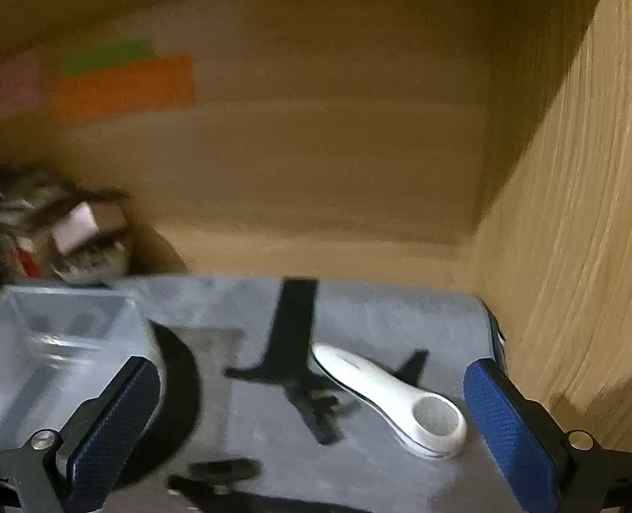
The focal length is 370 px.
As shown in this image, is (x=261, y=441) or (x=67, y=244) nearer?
(x=261, y=441)

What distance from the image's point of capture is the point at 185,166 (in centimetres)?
39.6

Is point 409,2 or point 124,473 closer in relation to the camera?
point 124,473

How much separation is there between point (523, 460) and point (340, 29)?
36.0 centimetres

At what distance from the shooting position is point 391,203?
39.0 centimetres

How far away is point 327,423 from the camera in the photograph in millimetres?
256

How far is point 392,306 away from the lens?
350 mm

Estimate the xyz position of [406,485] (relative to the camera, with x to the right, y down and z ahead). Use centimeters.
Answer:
(6.2, 15.4, 20.6)

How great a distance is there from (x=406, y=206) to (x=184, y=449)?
0.320m

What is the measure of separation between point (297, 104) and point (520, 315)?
11.36 inches

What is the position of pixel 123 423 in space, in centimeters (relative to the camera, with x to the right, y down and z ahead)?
(-5.1, 4.4, 8.0)

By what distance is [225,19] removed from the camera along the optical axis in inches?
12.14

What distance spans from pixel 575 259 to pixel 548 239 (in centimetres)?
4.0

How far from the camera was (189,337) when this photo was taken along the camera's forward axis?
13.12 inches

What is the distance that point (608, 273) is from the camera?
152 millimetres

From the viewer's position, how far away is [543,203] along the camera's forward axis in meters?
0.232

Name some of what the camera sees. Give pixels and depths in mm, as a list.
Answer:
- wooden desk alcove [617,223]: 145 mm

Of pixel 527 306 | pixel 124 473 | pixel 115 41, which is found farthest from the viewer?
pixel 115 41
